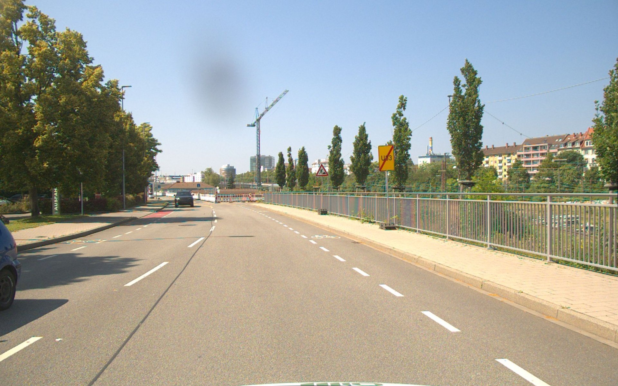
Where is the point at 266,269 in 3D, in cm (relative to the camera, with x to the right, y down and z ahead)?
(-93, 148, 1017)

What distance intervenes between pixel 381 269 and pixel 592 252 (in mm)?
3888

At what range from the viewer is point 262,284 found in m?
8.50

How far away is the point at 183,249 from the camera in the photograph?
1382 centimetres

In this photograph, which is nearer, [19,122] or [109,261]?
[109,261]

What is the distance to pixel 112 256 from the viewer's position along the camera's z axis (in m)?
12.6

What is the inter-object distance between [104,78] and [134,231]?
9.86m

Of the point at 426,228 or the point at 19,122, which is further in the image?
the point at 19,122

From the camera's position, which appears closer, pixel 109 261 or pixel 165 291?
pixel 165 291

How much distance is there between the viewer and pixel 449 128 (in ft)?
56.8

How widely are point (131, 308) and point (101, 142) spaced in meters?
23.1

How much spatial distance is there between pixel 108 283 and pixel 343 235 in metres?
10.8

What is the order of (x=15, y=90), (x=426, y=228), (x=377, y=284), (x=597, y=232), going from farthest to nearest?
(x=15, y=90) > (x=426, y=228) > (x=597, y=232) > (x=377, y=284)

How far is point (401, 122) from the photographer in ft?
78.4

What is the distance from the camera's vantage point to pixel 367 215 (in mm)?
23989

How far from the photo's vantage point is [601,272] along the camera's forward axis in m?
8.86

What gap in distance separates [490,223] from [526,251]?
105 cm

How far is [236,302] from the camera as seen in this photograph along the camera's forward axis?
705 centimetres

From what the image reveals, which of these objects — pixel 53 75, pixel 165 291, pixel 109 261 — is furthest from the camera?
pixel 53 75

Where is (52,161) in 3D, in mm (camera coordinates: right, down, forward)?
(-12771, -1336, 25405)

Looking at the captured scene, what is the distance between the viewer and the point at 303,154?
169 feet

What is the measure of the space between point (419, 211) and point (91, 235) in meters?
12.5

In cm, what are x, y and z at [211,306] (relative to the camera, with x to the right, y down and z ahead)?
(-132, 143, 669)
